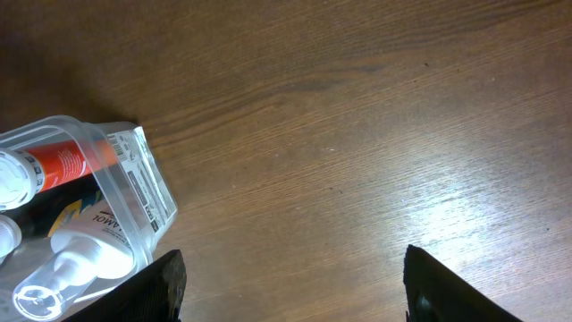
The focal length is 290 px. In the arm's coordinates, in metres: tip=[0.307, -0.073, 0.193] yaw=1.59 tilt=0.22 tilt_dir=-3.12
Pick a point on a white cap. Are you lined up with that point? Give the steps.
White cap: at (16, 169)
Where the gripper would land: (285, 153)
Offset right in the picture ≈ -0.145 m
Offset up in the picture ≈ 0.017 m, ignoring height (the point only appears below the landing spot because of the viewpoint)
Picture right, in the arm's axes = (cos(yaw), sin(yaw)) = (cos(1.59), sin(1.59)) = (-0.019, 1.000)
Picture up, in the arm's axes = (-sin(yaw), cos(yaw)) = (-1.000, -0.019)
Move = offset right × picture right + offset up × picture up = -0.145 × (-0.019, 1.000) + 0.017 × (-1.000, -0.019) = (-0.014, -0.145) m
Goal = tip + move = (0.307, -0.073) + (-0.014, -0.145) = (0.293, -0.218) m
Distance to move = √((-0.014)² + (-0.145)²) = 0.146 m
Lined up (within 0.02 m)? 0.146 ≥ 0.02, so no
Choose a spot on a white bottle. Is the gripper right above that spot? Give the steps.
White bottle: at (90, 245)
Where the gripper would land: (285, 153)
Offset right in the picture ≈ -0.140 m
Offset up in the picture ≈ -0.049 m
Picture right, in the arm's axes = (cos(yaw), sin(yaw)) = (cos(1.59), sin(1.59)) = (-0.019, 1.000)
Picture up, in the arm's axes = (-sin(yaw), cos(yaw)) = (-1.000, -0.019)
Move = offset right × picture right + offset up × picture up = -0.140 × (-0.019, 1.000) + (-0.049) × (-1.000, -0.019) = (0.052, -0.139) m
Goal = tip + move = (0.307, -0.073) + (0.052, -0.139) = (0.359, -0.212) m
Distance to move = √(0.052² + (-0.139)²) = 0.148 m
Lined up (within 0.02 m)? 0.148 ≥ 0.02, so no
